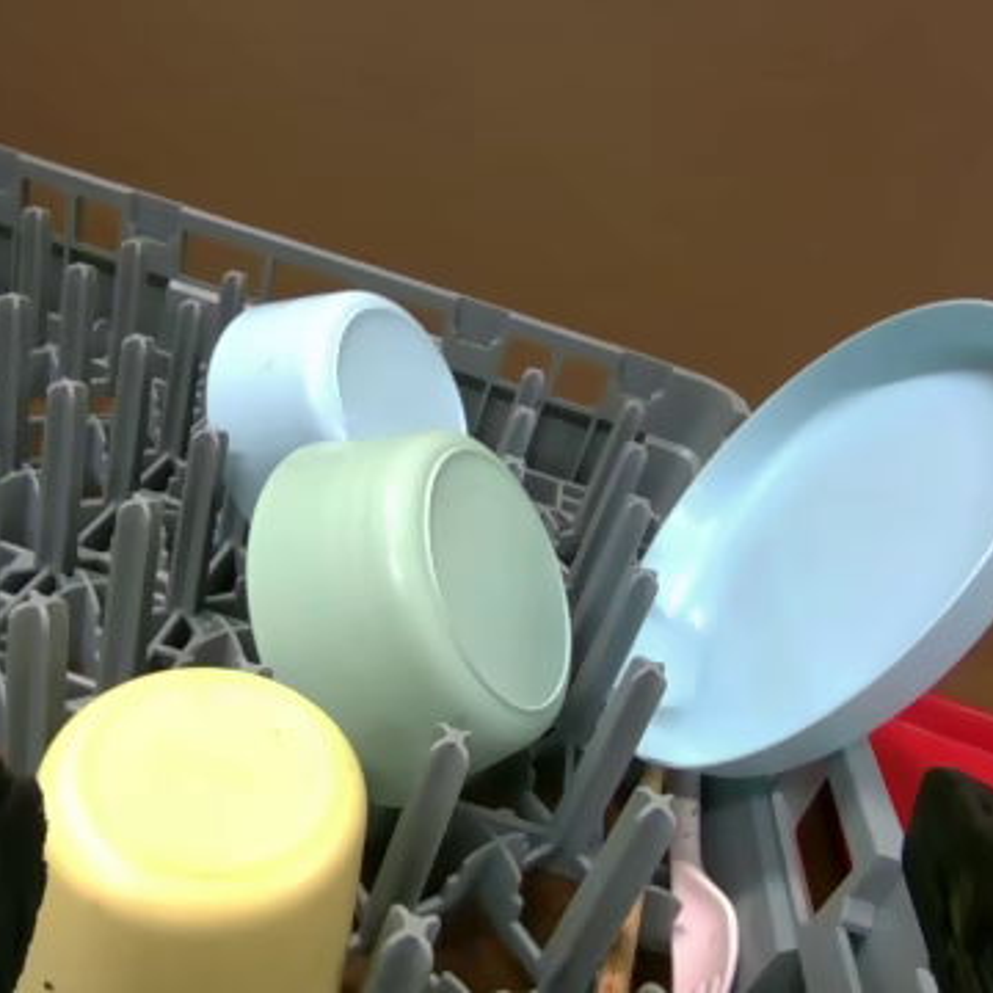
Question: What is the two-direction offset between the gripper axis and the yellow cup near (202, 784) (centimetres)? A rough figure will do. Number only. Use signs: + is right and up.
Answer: (-5, -4)

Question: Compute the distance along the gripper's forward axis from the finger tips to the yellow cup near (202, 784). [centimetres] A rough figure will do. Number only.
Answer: 4

